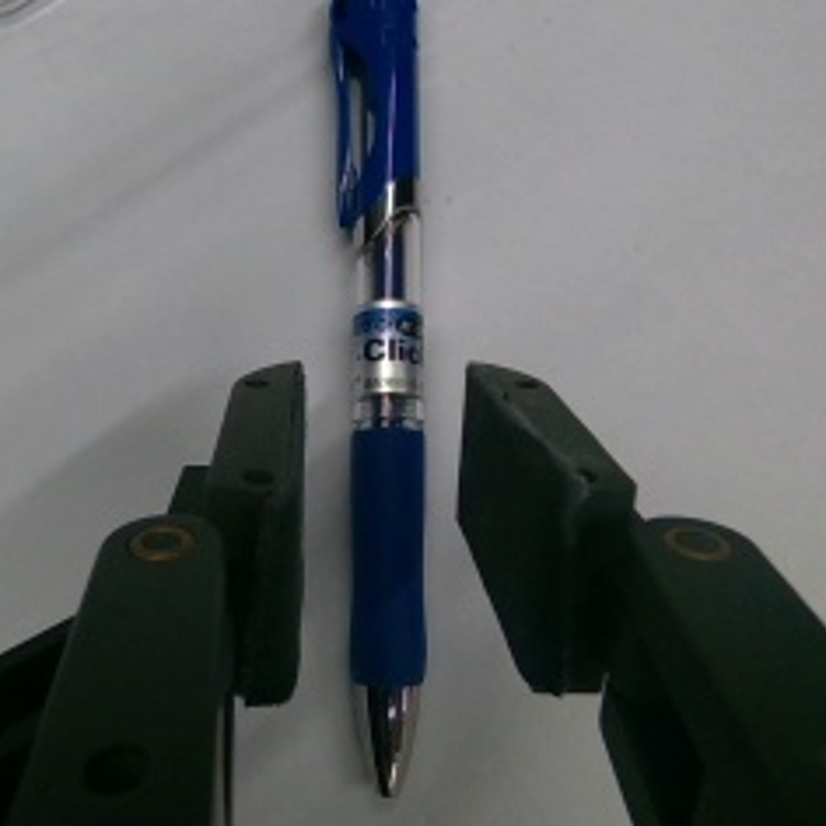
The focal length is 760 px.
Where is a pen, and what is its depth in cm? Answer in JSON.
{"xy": [397, 677], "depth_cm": 10.9}
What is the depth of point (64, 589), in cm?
12.0
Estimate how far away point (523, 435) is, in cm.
8.5
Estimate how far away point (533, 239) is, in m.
0.14
